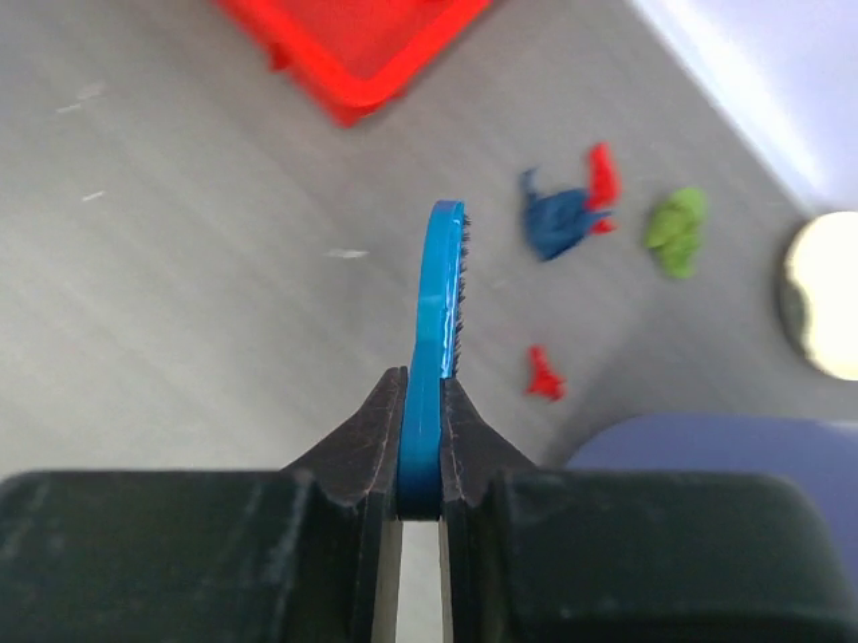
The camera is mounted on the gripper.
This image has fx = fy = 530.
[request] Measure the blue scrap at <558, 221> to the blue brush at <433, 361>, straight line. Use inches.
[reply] Estimated: 10.7 in.
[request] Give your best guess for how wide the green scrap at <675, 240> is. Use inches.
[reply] Around 1.7 in, I'd say.
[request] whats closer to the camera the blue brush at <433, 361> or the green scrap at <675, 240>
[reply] It looks like the blue brush is nearer.
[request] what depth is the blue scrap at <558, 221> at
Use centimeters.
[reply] It's about 38.2 cm away.
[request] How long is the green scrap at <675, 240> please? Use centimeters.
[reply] Estimated 7.0 cm.
